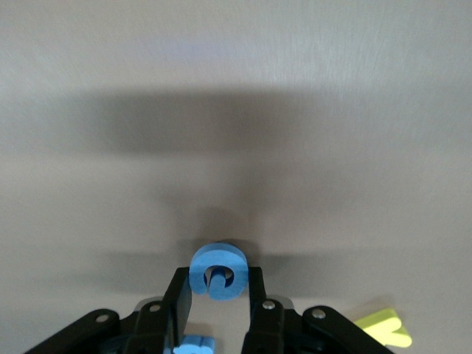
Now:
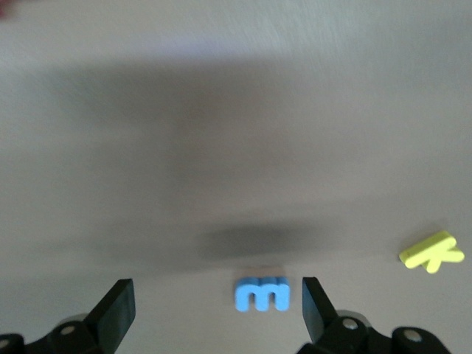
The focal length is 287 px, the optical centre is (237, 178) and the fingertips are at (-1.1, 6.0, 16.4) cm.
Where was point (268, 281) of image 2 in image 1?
[191, 340]
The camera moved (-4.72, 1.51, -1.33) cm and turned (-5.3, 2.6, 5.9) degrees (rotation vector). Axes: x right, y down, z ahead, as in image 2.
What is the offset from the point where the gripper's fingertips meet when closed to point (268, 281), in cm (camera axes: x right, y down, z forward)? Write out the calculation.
In image 1: (191, 340)
Lens distortion: small
Without the rotation = (191, 340) rotated by (5.3, -2.6, -5.9) degrees = (195, 312)
Disparity in x = 195 - 268 = -73 px
Pixels from centre = 195 - 237 = -42 px
Depth = (focal length × move right - pixels from centre × move ahead) / disparity = (287 × (-4.72) - (-42) × (-1.33)) / (-73) = (-1354.64 - 55.86) / (-73) = -1410.5 / (-73) = 19.3 cm
Right of the camera = (x - centre x) × depth / focal length = (268 - 237) × 19.3 / 287 = 2.1 cm
Down from the camera = (y - centre y) × depth / focal length = (281 - 178) × 19.3 / 287 = 6.9 cm
From the fingertips = (right, down, depth) - fingertips = (2.1, 6.9, 19.3) - (-1.1, 6.0, 16.4) = (3.2, 0.9, 2.9) cm
Would closing now pinch that exact spot? no
